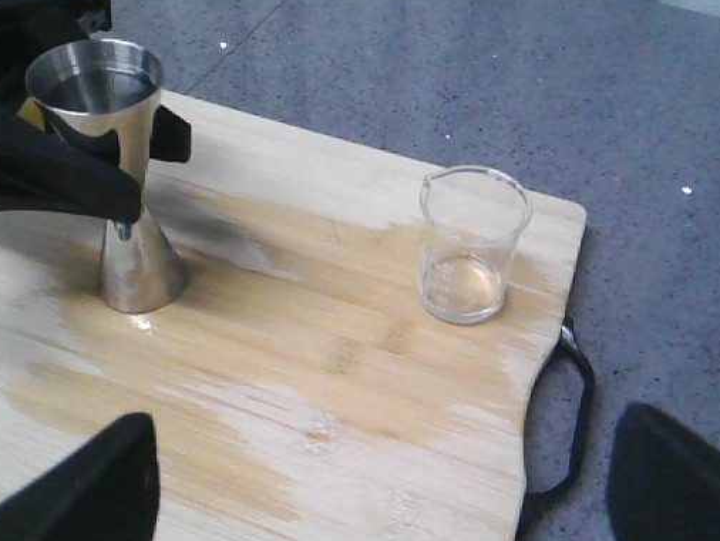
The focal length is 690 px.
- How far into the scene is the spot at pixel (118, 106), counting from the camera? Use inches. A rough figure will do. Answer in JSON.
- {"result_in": 11}
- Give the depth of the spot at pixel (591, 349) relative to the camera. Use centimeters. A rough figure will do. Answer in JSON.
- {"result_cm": 34}
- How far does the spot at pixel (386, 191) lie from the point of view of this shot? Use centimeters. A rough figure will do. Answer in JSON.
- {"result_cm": 39}
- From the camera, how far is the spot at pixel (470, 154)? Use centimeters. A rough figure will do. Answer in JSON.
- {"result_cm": 44}
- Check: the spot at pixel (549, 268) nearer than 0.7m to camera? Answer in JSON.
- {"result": true}
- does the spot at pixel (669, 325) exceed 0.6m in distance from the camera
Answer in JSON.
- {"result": false}
